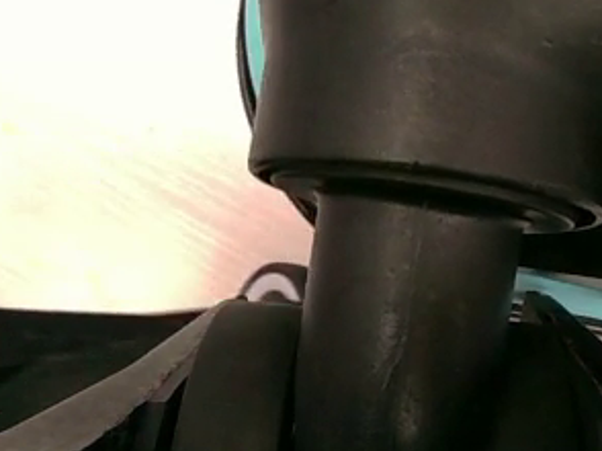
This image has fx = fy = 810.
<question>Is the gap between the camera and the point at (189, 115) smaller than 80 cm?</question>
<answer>Yes</answer>
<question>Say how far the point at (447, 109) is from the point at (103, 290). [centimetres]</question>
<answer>Approximately 27.9 cm</answer>
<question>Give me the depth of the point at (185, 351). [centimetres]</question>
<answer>Approximately 11.5 cm</answer>
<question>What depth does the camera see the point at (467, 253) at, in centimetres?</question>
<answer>Approximately 9.1 cm</answer>
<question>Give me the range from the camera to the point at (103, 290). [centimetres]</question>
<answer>Approximately 34.4 cm</answer>
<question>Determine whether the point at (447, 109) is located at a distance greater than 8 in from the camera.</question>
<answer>No</answer>
